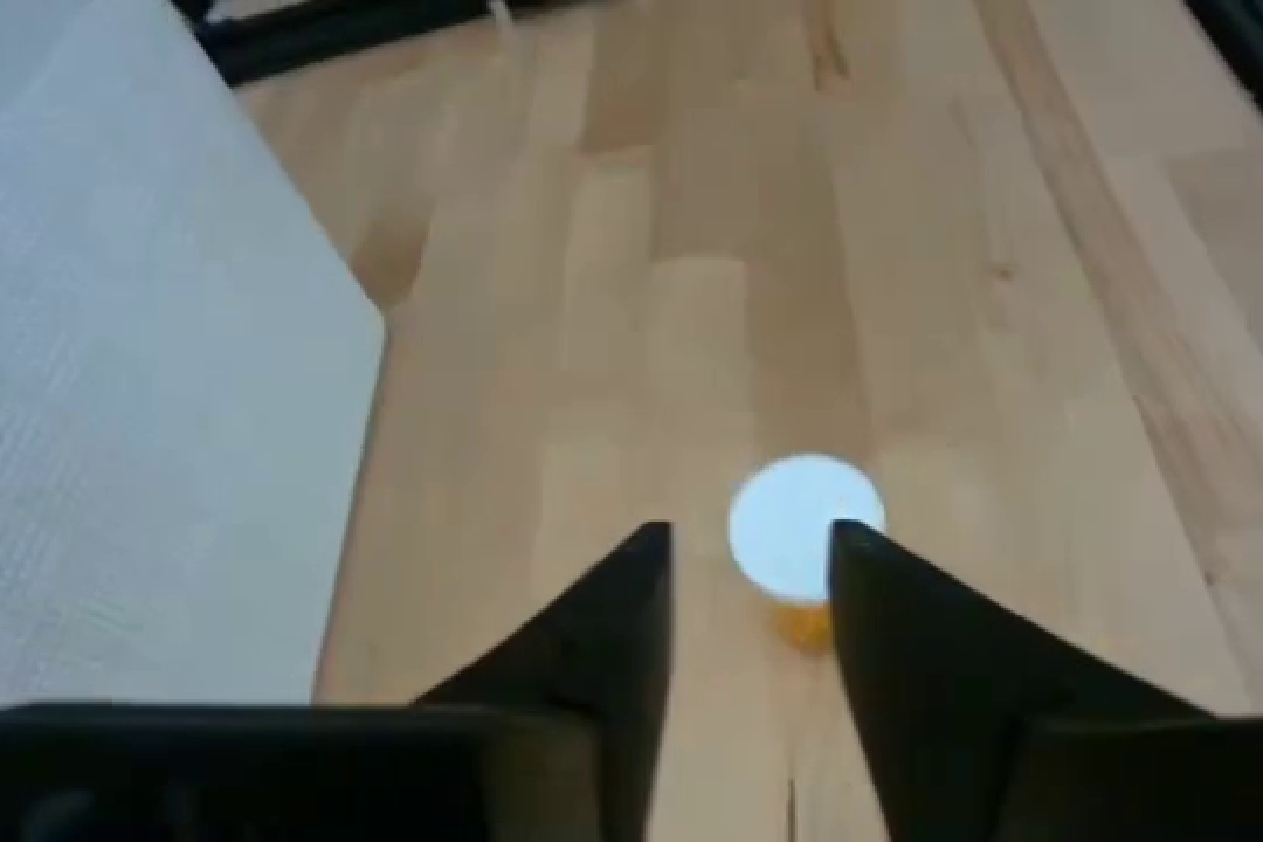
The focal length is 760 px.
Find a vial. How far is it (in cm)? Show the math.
Position in the image: (808, 527)
Edge pixels: (769, 596), (834, 456)
Apparent size = √((834 - 769)² + (596 - 456)²) = 154 px
Actual size ≈ 4.7 cm
Distance from the camera = focal length · actual size / apparent size = 760 · 4.7 / 154 = 23.2 cm
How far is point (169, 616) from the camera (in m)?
0.24
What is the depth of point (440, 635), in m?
0.30
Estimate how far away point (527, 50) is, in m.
0.55
